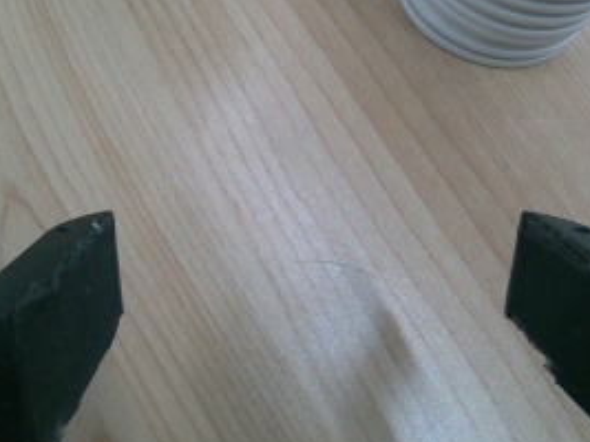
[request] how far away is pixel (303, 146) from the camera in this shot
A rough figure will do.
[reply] 15 centimeters
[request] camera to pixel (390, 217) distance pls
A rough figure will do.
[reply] 15 centimeters
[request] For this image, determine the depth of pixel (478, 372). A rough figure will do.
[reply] 13 centimeters
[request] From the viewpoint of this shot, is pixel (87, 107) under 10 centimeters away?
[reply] no
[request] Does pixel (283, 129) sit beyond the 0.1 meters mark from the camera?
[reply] yes
